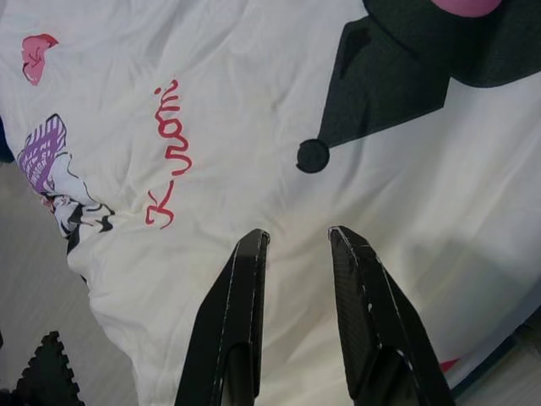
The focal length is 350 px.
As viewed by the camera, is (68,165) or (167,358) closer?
(167,358)

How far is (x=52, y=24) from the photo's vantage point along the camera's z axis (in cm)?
40.4

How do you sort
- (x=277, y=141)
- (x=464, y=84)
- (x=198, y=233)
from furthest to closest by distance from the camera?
(x=198, y=233)
(x=277, y=141)
(x=464, y=84)

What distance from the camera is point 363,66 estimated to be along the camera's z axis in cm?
18.8

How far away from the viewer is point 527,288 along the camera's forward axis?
0.509 ft

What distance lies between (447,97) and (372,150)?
44 mm

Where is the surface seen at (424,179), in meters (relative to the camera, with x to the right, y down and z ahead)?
(0.076, -0.012, 0.175)

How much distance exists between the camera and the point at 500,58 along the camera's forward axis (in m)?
0.165

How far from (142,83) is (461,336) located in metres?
0.299

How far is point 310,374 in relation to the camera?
191mm

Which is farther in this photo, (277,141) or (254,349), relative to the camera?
(277,141)

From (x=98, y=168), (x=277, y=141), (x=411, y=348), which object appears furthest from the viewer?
(x=98, y=168)

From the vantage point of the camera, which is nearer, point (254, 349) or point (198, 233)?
point (254, 349)

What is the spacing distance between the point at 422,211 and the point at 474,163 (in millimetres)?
33

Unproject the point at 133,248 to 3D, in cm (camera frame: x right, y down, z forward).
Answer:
(-11.2, 3.6, 27.9)

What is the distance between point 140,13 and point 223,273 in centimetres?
32.7

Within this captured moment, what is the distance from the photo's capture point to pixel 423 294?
0.171 metres

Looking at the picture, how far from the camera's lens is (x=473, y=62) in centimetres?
16.9

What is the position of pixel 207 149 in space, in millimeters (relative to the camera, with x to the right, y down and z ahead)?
(-47, -38, 250)

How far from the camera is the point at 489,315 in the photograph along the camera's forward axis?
0.535ft

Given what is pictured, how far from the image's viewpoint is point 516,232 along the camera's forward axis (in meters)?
0.152

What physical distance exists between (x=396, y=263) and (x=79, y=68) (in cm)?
37.1

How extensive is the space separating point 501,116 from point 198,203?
0.187m
